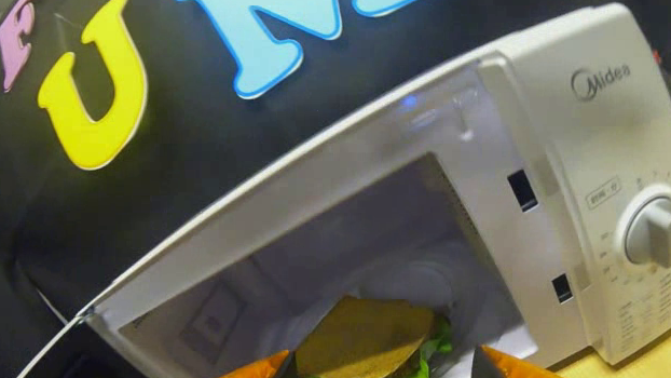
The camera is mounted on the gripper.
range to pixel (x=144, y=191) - 54.0 cm
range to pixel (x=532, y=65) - 9.5 cm
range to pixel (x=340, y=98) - 44.9 cm
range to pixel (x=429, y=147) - 12.6 cm
